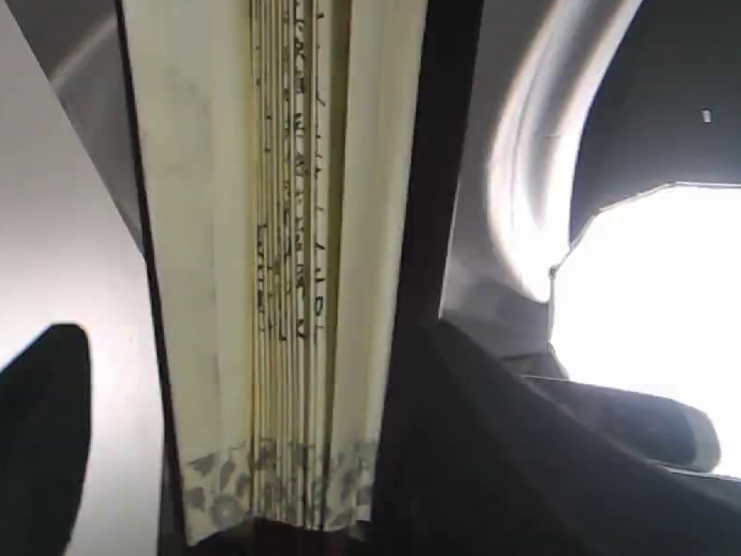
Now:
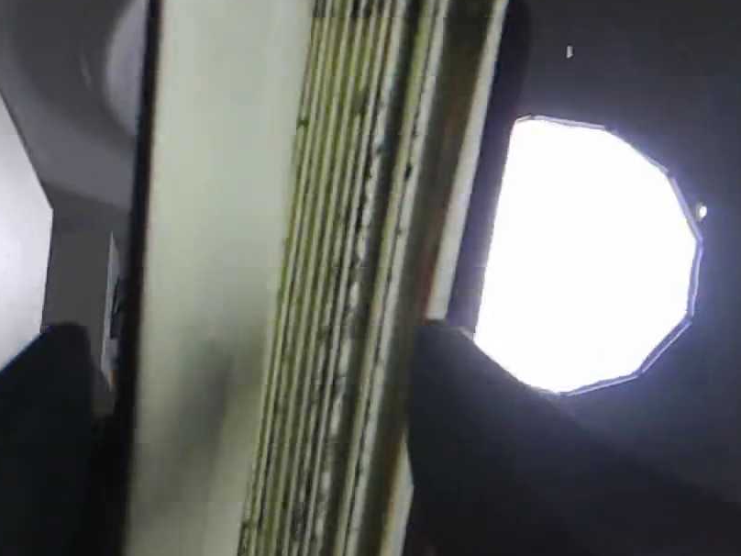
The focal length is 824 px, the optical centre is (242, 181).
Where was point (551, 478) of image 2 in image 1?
on the gripper
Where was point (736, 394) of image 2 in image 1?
out of view
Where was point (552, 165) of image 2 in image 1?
[705, 231]
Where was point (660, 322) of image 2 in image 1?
out of view
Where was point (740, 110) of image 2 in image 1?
out of view
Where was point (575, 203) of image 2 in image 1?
[738, 270]
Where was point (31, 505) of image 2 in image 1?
on the gripper
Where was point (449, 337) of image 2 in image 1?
on the gripper
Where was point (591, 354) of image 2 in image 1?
out of view
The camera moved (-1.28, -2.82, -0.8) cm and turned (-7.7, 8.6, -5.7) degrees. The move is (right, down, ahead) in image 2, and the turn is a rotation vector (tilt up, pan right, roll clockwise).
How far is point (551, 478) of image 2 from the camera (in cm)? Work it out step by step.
Same point in image 1: it moves with the camera, so can't triangulate
Depth by eye ≈ 7.4 cm
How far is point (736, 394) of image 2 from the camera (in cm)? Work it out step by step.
Same point in image 1: out of view, so can't triangulate
Depth by eye ≈ 377.4 cm
